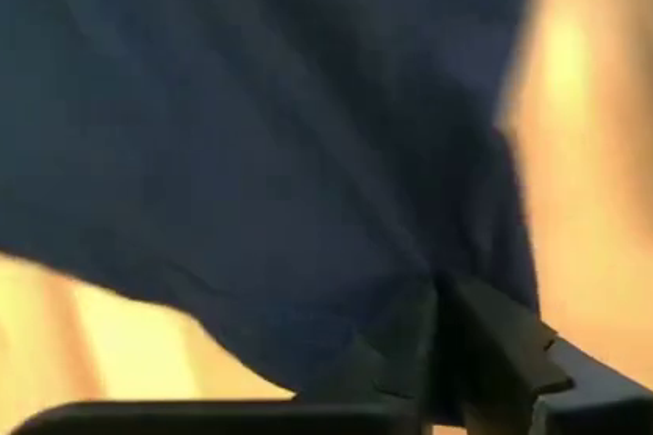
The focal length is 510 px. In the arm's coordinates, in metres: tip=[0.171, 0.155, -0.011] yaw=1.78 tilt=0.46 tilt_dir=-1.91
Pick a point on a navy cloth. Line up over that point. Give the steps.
Navy cloth: pixel (209, 88)
Where the gripper would land: (452, 290)
Error right in the image ≈ -0.064 m
Error up in the image ≈ 0.046 m
Image right, in the arm's axes = (cos(yaw), sin(yaw)) = (cos(1.78), sin(1.78)) = (-0.208, 0.978)
Image up, in the arm's axes = (-sin(yaw), cos(yaw)) = (-0.978, -0.208)
Move = error right × image right + error up × image up = -0.064 × (-0.208, 0.978) + 0.046 × (-0.978, -0.208) = (-0.032, -0.072) m
Target = tip + move = (0.171, 0.155) + (-0.032, -0.072) = (0.139, 0.083) m
Length of the move = √((-0.032)² + (-0.072)²) = 0.079 m
Lined up before moving (within 0.02 m)? 0.079 ≥ 0.02, so no
